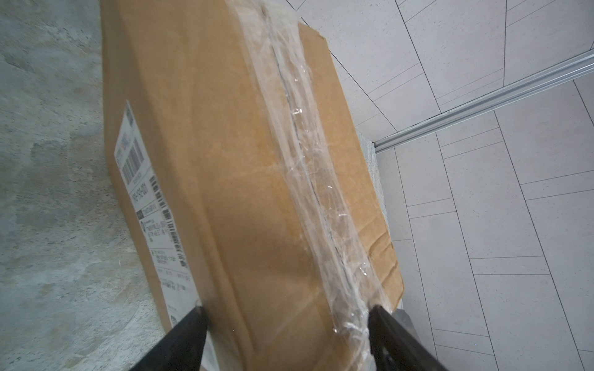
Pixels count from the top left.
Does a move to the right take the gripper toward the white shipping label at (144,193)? No
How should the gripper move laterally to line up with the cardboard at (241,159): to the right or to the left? Left
